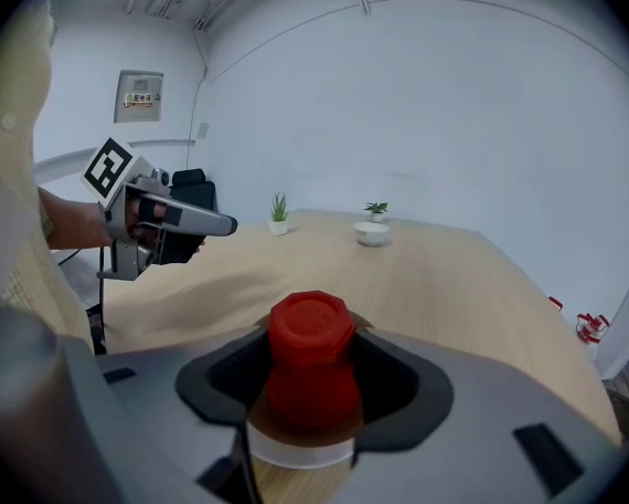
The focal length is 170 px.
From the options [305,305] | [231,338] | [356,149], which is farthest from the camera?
[356,149]

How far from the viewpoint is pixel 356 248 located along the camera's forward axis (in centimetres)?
43.8

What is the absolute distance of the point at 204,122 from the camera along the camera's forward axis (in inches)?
53.36

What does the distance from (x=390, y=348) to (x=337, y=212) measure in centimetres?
88.2

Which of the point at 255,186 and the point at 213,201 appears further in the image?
the point at 213,201

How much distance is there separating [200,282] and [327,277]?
0.812ft

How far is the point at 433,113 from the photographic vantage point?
0.549m

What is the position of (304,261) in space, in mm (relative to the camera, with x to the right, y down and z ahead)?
(-23, 21, 370)

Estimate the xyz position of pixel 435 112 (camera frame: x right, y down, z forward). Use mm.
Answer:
(578, -663, 542)

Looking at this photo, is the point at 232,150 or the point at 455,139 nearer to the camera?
the point at 455,139

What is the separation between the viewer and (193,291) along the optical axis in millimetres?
260

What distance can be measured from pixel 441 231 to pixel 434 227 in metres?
0.073

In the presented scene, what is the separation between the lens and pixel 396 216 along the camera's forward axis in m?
0.824

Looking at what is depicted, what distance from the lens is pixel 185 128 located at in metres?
1.260

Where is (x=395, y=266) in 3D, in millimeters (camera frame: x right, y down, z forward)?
(174, 33, 337)

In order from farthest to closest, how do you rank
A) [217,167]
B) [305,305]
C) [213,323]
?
1. [217,167]
2. [213,323]
3. [305,305]

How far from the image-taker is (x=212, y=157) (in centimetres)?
144.9

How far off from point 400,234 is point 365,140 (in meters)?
0.577

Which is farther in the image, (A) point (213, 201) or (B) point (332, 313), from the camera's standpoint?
(A) point (213, 201)

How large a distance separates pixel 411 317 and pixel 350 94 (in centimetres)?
108.3

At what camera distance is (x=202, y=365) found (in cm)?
4.8

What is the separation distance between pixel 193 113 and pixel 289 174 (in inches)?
59.58

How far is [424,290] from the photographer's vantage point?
0.258 meters
